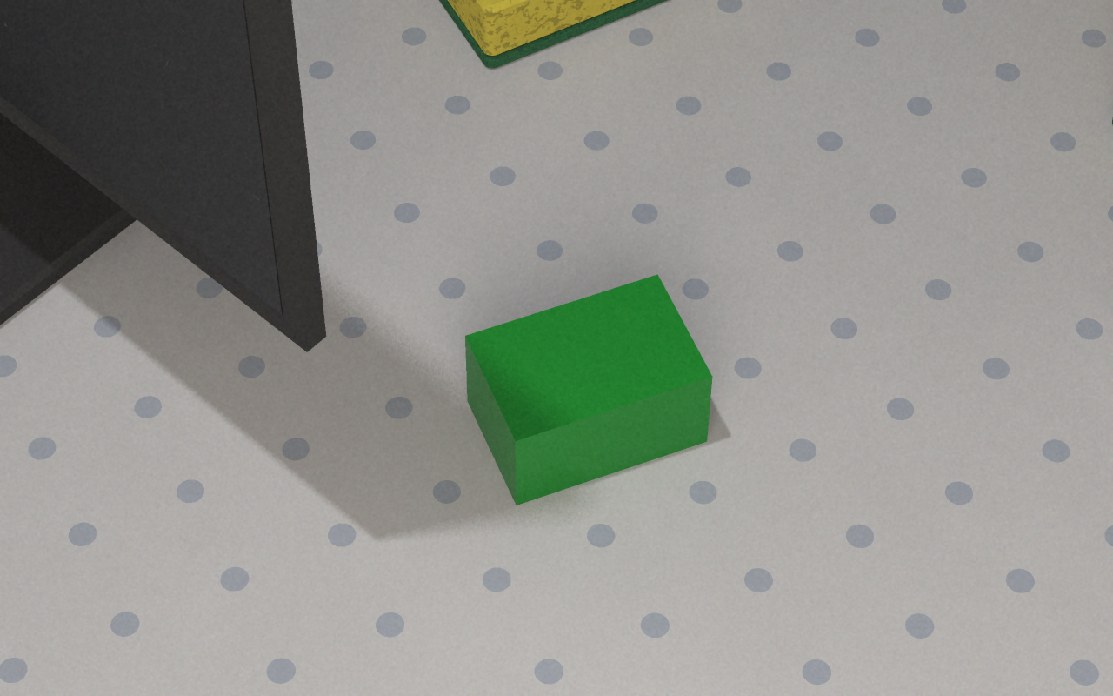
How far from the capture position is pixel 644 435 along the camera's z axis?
0.92 metres

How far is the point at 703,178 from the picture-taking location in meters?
1.01

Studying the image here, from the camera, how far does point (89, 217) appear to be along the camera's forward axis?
98.1 cm

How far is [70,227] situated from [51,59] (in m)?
0.16

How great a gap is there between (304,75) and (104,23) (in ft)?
0.84

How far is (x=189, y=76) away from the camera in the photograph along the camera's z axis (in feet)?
2.50

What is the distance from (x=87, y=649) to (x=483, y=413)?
0.493 ft

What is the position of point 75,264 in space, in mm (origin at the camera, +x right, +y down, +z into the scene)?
(-168, -29, 977)

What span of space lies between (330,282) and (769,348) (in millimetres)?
155

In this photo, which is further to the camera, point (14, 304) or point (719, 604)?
point (14, 304)

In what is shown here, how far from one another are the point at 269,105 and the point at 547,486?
0.732ft

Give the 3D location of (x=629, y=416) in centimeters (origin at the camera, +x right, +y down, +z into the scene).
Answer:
(2.4, 2.2, 90.7)

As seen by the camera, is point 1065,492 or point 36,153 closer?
point 1065,492

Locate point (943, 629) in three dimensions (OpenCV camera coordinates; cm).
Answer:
(12.4, 9.0, 89.5)

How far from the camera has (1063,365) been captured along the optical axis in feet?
3.14

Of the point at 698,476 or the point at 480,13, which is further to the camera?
the point at 480,13

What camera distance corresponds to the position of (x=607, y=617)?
0.90 meters

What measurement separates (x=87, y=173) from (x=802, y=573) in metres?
0.26

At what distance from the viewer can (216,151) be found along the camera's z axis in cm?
78.1

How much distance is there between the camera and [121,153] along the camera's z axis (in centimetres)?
83.1

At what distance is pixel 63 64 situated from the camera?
0.82 metres
